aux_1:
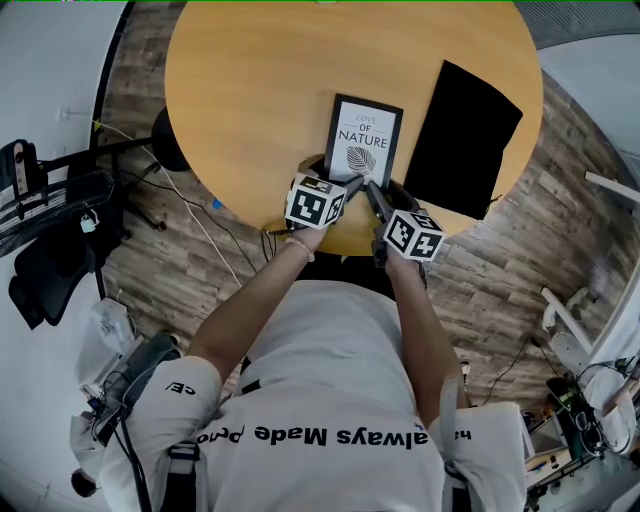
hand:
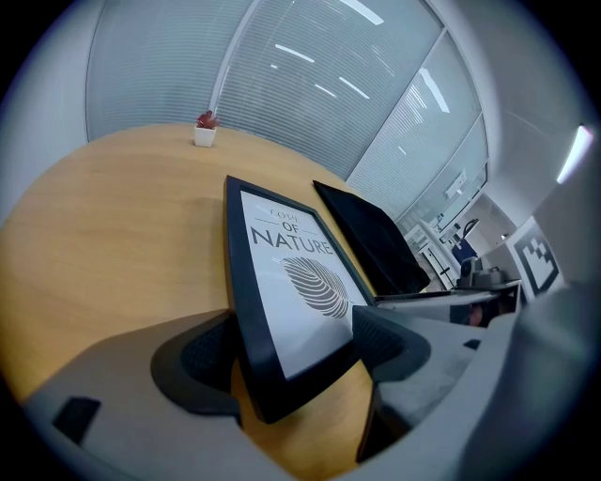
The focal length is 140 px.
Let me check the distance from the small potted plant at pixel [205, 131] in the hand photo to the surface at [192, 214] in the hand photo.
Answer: 10.4 inches
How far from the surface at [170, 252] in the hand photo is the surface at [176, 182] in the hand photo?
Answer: 5.0 inches
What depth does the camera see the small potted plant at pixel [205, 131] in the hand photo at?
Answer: 9.7 inches
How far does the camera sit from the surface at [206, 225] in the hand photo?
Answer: 5.5 inches
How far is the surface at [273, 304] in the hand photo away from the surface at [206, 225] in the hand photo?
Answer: 4.4 inches
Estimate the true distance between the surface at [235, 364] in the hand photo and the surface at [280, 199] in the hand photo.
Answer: 6.8 inches
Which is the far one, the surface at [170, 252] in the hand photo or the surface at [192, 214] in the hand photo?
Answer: the surface at [192, 214] in the hand photo
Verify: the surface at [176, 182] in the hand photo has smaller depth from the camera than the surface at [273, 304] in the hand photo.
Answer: no
